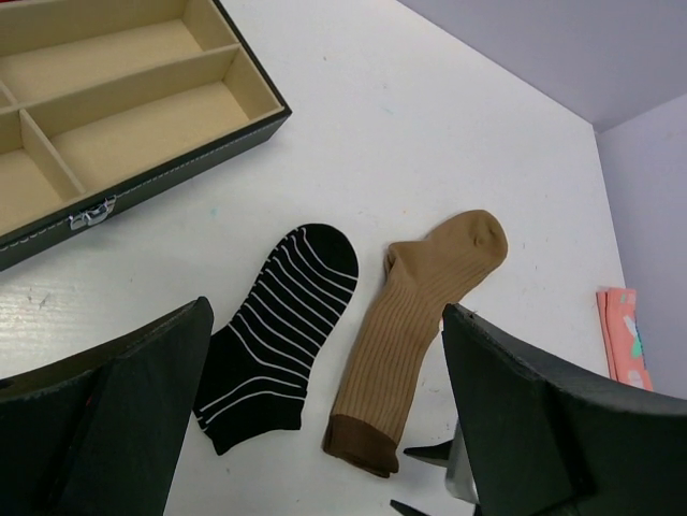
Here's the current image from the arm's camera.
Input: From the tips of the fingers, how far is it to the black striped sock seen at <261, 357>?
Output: About 7.4 in.
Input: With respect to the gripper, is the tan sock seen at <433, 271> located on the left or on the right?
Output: Right.
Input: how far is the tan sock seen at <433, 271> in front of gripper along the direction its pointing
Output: About 7.6 in.
